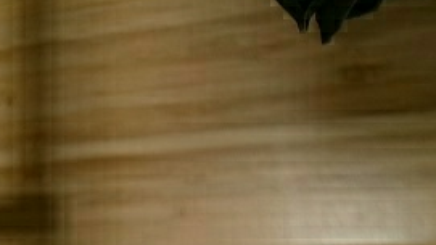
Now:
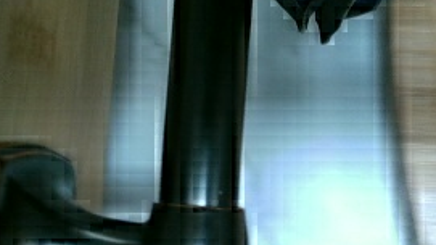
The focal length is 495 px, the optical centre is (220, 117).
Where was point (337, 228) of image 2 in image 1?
out of view
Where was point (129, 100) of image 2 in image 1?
out of view
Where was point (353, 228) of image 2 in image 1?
out of view
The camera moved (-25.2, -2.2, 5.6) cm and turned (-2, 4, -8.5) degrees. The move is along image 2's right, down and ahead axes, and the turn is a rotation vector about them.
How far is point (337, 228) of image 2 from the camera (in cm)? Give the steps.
Same point in image 1: out of view, so can't triangulate
Depth by eye ≈ 21.7 cm
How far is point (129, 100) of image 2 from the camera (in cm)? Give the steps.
Same point in image 1: out of view, so can't triangulate
Depth by eye ≈ 23.6 cm
